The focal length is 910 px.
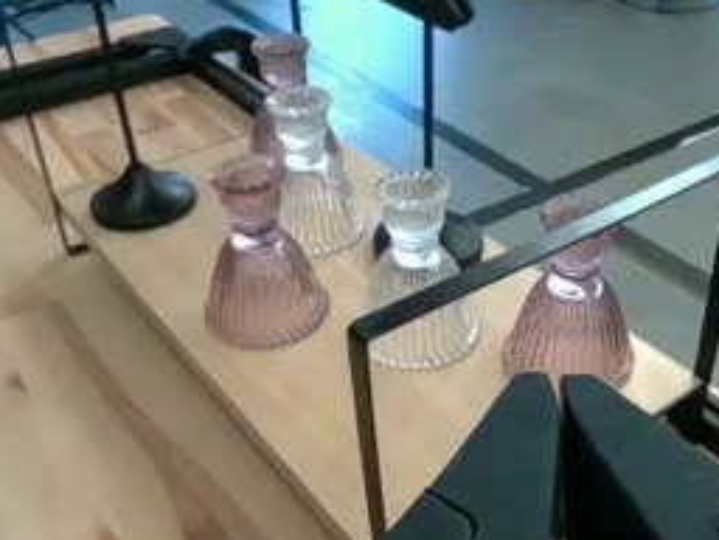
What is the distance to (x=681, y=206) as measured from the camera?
2.328m

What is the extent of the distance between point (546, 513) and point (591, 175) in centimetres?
259.1

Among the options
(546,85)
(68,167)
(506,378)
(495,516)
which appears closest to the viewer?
(495,516)

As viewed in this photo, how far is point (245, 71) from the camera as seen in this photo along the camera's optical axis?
0.921 meters

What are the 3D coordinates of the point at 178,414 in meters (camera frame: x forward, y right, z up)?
(0.526, -0.098, -0.080)

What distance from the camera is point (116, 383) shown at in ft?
1.820

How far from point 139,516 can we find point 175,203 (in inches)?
8.76

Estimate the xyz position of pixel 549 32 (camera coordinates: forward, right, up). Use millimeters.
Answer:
(3477, 738, 919)

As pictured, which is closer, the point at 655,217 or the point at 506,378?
the point at 506,378

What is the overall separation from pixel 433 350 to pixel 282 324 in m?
0.083

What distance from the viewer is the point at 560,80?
122.57 inches

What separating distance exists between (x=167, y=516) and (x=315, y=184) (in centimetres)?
21.4

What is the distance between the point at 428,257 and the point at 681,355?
1.533 m

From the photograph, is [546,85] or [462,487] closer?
[462,487]

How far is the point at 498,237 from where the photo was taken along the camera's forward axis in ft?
7.388

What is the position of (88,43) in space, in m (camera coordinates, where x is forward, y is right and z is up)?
(0.987, -0.274, 0.233)

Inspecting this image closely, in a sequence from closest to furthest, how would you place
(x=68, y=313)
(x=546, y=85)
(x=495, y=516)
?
(x=495, y=516) → (x=68, y=313) → (x=546, y=85)

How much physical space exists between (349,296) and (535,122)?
96.34 inches

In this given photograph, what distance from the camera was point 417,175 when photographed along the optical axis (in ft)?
1.538

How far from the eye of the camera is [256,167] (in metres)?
0.487

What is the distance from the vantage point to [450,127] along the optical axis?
9.369 ft

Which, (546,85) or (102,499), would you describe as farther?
(546,85)

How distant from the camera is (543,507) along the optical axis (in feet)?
0.233
